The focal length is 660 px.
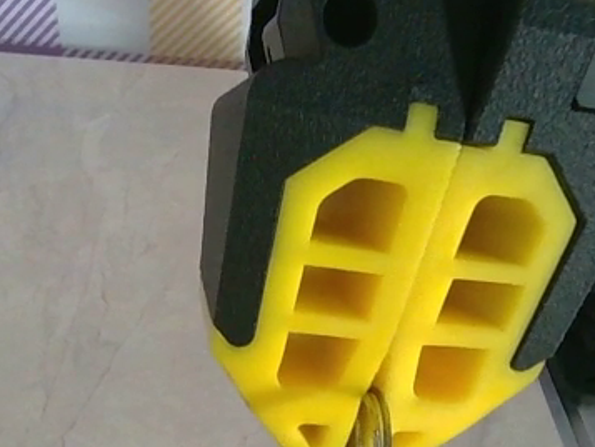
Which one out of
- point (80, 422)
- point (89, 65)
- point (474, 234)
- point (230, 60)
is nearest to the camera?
point (474, 234)

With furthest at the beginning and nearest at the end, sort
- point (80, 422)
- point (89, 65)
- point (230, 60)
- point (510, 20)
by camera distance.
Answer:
point (230, 60) > point (89, 65) > point (80, 422) > point (510, 20)

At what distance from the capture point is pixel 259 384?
91 millimetres

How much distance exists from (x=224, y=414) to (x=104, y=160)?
240 mm

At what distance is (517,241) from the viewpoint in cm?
8.9

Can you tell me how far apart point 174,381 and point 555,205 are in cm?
28.0

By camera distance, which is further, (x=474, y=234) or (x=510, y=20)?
(x=474, y=234)

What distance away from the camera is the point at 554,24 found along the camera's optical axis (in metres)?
0.073

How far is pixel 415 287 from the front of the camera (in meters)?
0.087

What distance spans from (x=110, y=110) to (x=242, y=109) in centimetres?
49.6

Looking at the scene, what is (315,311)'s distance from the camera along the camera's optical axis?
8.8 centimetres

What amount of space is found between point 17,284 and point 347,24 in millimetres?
349

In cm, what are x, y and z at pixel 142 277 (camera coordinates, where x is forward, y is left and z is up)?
(39.1, 9.3, -3.3)

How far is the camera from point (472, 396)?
98mm

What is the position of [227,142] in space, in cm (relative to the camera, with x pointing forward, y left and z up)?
(8.4, 0.9, 1.0)

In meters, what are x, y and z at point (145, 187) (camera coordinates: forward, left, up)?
(0.463, 0.107, 0.025)

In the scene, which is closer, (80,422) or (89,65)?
(80,422)

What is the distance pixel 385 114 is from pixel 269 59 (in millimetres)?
29

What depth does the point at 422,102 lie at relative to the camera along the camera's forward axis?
7.7 cm

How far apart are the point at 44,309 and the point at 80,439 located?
0.301ft

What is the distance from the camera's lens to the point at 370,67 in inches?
2.92

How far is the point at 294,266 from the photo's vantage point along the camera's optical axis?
0.272 feet
